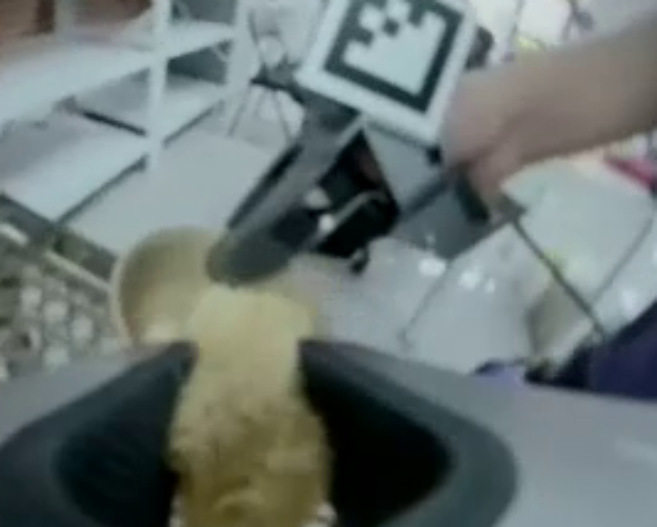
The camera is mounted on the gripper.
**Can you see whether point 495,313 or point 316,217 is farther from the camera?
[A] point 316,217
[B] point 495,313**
B

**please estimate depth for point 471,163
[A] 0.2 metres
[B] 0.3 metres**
A

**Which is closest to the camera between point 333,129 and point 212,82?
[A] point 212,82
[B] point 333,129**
B

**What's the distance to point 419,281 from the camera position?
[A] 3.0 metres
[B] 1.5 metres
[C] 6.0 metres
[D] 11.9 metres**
B

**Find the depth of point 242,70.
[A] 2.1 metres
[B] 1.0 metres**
A

